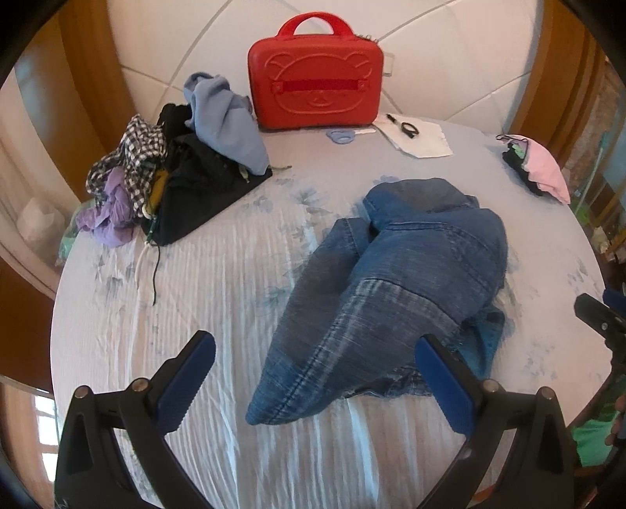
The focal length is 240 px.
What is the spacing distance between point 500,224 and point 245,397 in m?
0.358

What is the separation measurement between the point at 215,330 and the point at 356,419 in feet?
0.669

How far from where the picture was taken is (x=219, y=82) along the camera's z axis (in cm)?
33.3

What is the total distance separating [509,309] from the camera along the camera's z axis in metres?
0.287

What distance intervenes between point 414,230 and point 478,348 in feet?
0.600

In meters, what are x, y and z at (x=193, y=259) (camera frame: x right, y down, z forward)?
(-0.182, -0.009, 0.340)

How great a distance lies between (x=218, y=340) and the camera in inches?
10.98

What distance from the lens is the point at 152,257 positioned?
0.342 m

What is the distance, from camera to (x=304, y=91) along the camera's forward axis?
0.426 metres

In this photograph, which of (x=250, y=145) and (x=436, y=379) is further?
(x=250, y=145)

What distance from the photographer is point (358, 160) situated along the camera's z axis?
45.8cm

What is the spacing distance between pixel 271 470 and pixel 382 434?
0.441ft

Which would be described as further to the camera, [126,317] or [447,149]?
[447,149]

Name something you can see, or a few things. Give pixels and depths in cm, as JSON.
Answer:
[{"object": "crumpled blue denim garment", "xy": [395, 282], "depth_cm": 16.8}, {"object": "pale floral sheet", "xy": [204, 297], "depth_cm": 30.8}, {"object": "red bear-embossed case", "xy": [313, 74], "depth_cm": 39.1}]

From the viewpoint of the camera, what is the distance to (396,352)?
15.5 cm

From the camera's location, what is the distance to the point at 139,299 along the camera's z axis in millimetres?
304

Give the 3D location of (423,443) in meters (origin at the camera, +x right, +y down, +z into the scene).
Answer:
(0.134, 0.213, 0.206)

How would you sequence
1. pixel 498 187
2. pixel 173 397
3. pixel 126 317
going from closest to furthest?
pixel 173 397
pixel 126 317
pixel 498 187
